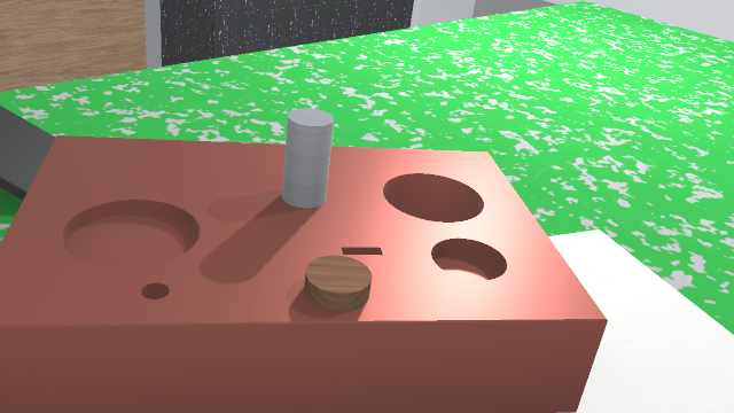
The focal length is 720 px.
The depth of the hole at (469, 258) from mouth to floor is 0.8 cm.
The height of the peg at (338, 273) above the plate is 0.8 cm.
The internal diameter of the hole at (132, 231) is 4.9 cm.
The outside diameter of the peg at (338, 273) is 2.3 cm.
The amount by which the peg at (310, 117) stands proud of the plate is 3.7 cm.
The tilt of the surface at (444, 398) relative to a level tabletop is 90°.
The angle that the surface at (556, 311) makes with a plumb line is 90°.
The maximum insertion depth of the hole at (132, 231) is 0.6 cm.
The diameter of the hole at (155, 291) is 0.9 cm.
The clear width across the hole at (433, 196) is 4.5 cm.
